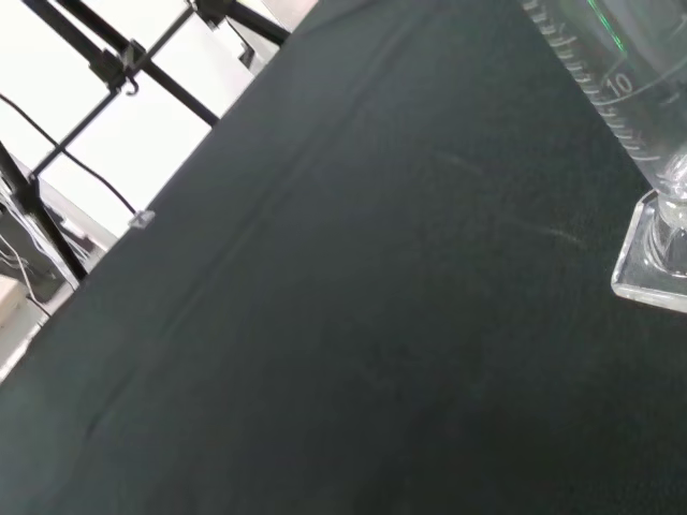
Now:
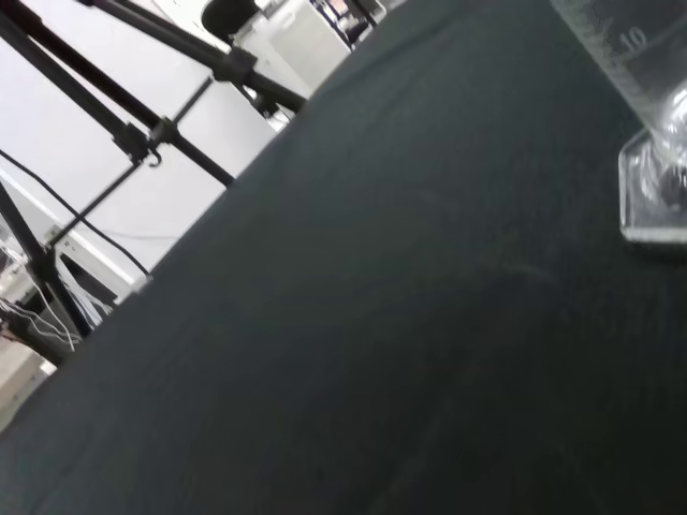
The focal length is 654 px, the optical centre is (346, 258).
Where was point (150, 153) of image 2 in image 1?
[128, 82]
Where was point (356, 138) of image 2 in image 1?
[358, 82]
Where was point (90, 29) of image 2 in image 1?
out of view
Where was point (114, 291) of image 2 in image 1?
[65, 213]
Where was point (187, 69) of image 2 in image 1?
out of view
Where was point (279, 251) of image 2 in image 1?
[298, 191]
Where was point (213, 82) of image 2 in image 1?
[193, 12]
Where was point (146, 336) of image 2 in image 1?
[166, 266]
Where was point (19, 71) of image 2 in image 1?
out of view
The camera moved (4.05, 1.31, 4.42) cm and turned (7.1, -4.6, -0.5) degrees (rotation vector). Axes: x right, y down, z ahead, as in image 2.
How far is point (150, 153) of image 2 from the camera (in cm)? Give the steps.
Same point in image 1: (128, 82)
Lens distortion: small
Corrected for the turn = (128, 82) rotated by (-7.1, 4.6, 0.5) degrees = (191, 168)
Disparity in x = 191 − 150 = 41 px
Pixels from centre = 191 − 346 = -155 px
Depth = (focal length × move right − pixels from centre × move ahead) / disparity = (654 × 4.05 − (-155) × 4.42) / 41 = (2648.7 − (-685.1)) / 41 = 3333.8 / 41 = 81.3 cm
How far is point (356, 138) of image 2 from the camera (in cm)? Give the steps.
Same point in image 1: (358, 82)
Lens distortion: small
Corrected for the turn = (358, 82) rotated by (-7.1, 4.6, 0.5) degrees = (411, 166)
Disparity in x = 411 − 356 = 55 px
Pixels from centre = 411 − 346 = 65 px
Depth = (focal length × move right − pixels from centre × move ahead) / disparity = (654 × 4.05 − 65 × 4.42) / 55 = (2648.7 − 287.3) / 55 = 2361.4 / 55 = 42.9 cm
